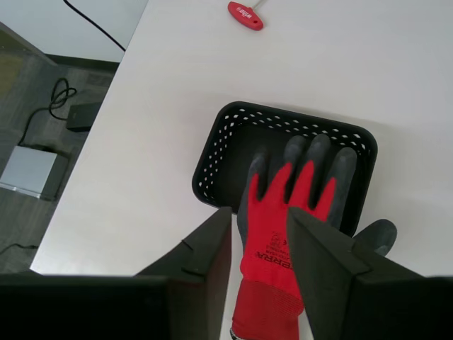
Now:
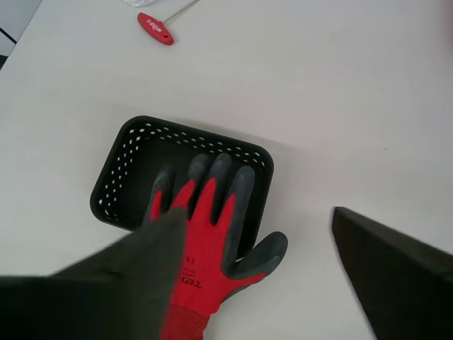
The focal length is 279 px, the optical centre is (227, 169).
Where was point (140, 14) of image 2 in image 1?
[230, 3]
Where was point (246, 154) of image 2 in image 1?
[344, 136]
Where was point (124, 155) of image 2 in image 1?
[220, 140]
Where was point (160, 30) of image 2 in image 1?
[250, 16]
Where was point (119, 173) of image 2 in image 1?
[215, 158]
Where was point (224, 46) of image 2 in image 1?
[316, 24]
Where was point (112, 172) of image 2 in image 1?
[210, 157]
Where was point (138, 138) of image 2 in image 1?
[232, 124]
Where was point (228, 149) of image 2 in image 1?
[324, 131]
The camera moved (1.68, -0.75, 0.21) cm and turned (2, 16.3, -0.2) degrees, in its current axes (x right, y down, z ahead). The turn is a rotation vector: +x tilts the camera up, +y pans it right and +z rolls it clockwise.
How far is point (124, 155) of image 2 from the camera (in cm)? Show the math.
Match in image 1: (220, 140)
Lens distortion: small
Corrected for the turn = (220, 140) rotated by (-2, -16.3, 0.2) degrees = (138, 149)
Parallax in x = 138 - 124 = 14 px
Pixels from centre = 138 - 227 = -89 px
Depth = (focal length × move right - pixels from centre × move ahead) / parallax = (279 × 1.68 - (-89) × 0.21) / 14 = (468.72 - (-18.69)) / 14 = 487.41 / 14 = 34.8 cm
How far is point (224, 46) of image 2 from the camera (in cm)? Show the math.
Match in image 1: (316, 24)
Lens distortion: small
Corrected for the turn = (316, 24) rotated by (-2, -16.3, 0.2) degrees = (233, 43)
Parallax in x = 233 - 224 = 9 px, too small to triangulate
Estimated depth ≈ 43.3 cm
